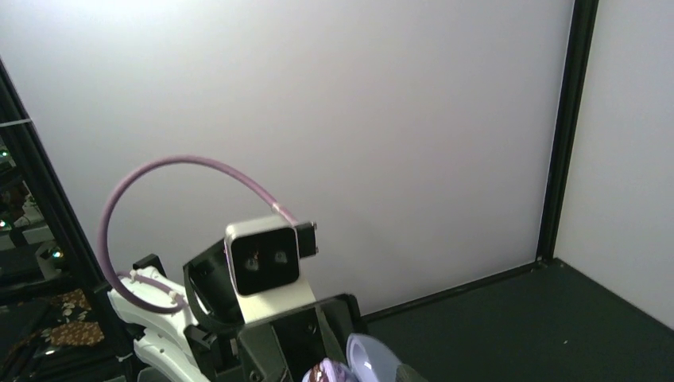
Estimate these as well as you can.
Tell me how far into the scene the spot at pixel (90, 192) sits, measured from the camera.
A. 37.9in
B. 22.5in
B

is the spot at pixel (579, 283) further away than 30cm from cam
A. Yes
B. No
A

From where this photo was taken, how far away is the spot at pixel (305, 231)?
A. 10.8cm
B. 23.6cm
B

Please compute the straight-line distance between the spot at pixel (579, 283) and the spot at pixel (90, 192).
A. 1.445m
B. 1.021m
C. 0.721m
B

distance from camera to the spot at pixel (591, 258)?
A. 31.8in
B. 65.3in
A

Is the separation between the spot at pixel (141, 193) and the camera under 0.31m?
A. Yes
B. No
B

